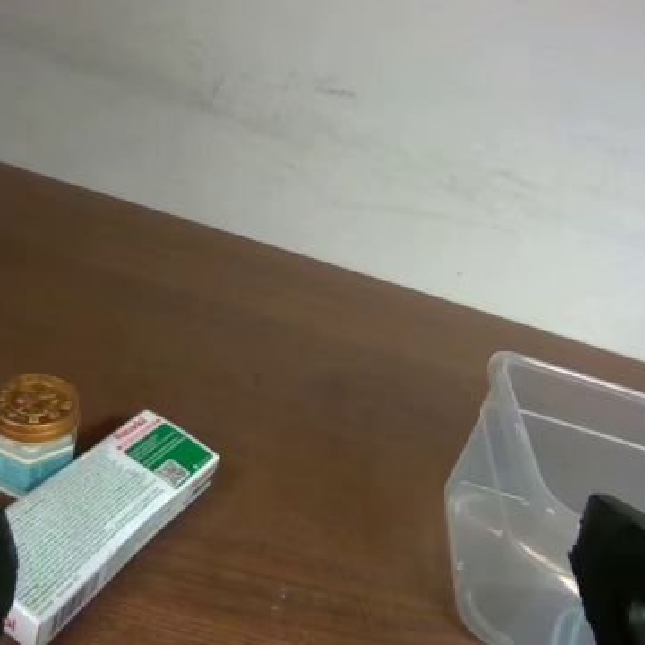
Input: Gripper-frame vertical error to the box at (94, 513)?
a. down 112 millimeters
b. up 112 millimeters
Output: a.
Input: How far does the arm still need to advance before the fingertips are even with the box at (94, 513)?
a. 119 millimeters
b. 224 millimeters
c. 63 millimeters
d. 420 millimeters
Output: a.
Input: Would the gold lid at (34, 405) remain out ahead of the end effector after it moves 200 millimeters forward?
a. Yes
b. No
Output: b.
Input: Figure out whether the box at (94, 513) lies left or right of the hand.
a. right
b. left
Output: b.
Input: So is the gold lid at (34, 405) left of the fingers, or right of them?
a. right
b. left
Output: b.
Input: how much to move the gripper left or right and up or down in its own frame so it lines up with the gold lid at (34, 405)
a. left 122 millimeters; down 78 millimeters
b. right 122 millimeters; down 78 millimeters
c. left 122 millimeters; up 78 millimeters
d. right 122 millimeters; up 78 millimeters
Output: a.
